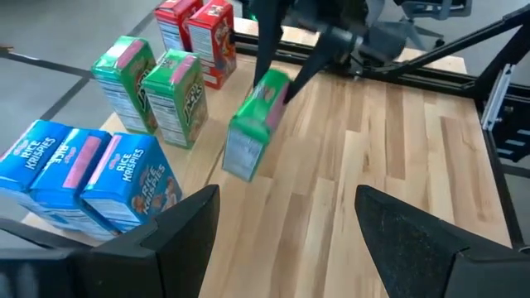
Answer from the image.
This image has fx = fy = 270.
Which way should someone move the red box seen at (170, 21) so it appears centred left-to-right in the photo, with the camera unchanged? right
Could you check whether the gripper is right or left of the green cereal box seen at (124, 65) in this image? right
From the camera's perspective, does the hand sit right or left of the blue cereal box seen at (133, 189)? right
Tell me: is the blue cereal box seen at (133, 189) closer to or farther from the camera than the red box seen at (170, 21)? closer
